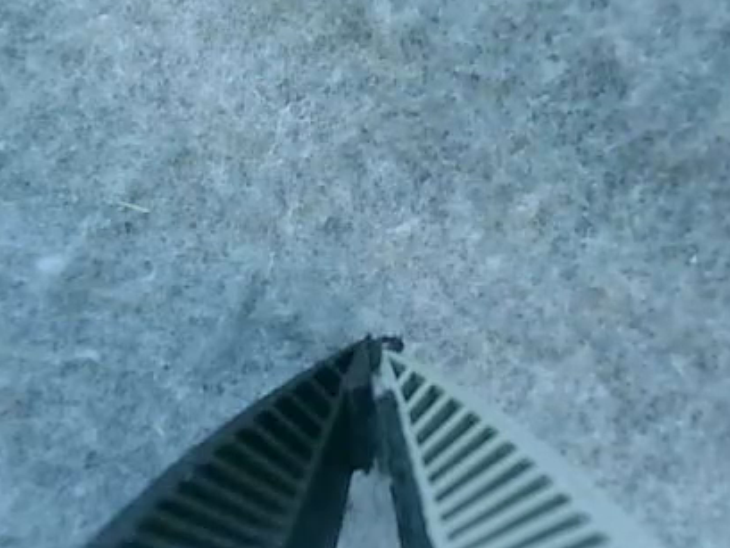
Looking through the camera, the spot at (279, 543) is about 0.09 m away.
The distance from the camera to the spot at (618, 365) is 0.13 m.
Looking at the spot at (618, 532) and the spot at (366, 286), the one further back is the spot at (366, 286).
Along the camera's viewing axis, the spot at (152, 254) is 0.14 m out.
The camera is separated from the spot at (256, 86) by 0.14 m.
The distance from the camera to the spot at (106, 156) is 0.14 m.
